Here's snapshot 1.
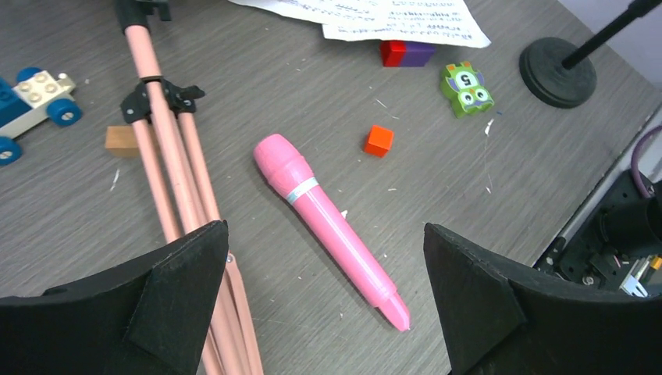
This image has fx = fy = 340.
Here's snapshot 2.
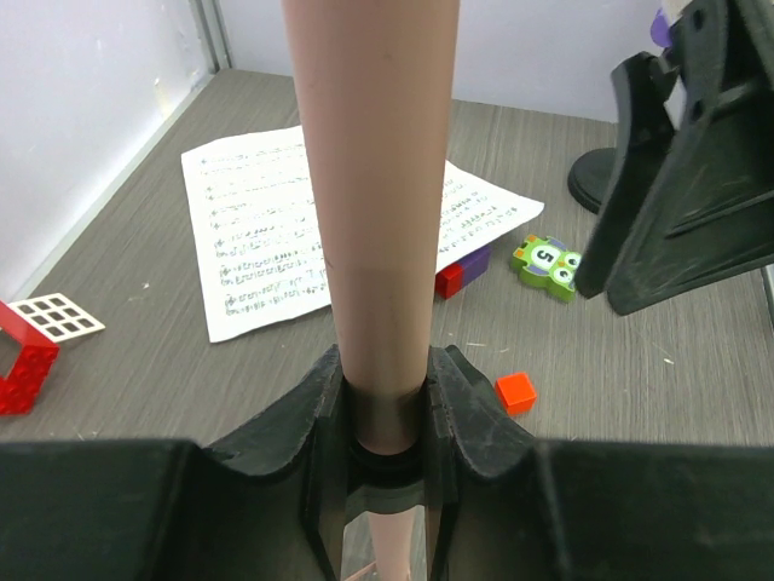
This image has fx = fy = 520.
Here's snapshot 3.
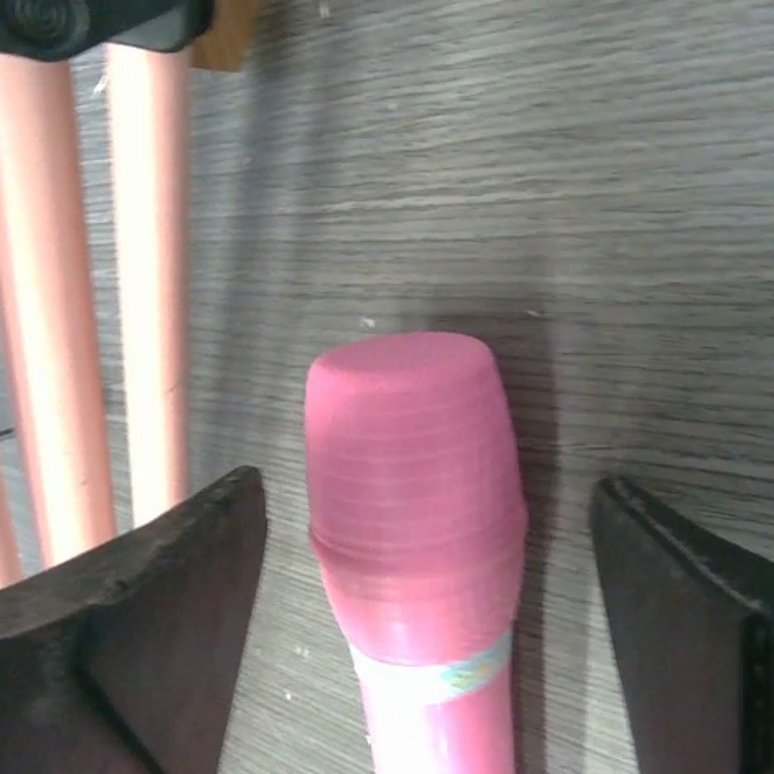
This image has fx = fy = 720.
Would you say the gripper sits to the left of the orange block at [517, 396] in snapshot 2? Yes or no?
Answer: Yes
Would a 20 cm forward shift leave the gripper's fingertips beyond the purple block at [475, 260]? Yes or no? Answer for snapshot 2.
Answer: No
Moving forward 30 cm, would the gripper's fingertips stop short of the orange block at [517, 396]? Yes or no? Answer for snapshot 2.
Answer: No
